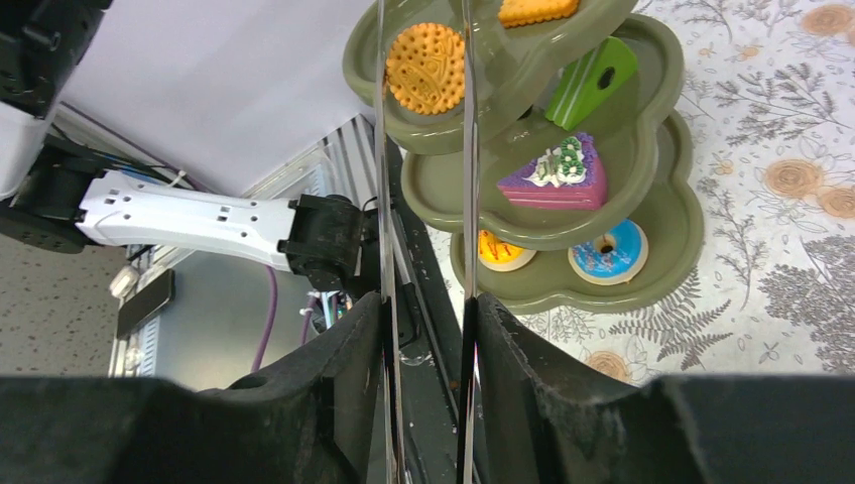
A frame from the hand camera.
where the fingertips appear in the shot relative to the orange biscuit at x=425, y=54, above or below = below
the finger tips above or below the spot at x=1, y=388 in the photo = above
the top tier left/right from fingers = 5.1 cm to the right
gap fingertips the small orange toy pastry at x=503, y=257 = 30.5 cm
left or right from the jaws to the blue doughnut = right
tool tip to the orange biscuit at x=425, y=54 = 10.3 cm
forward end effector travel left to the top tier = 15.9 cm
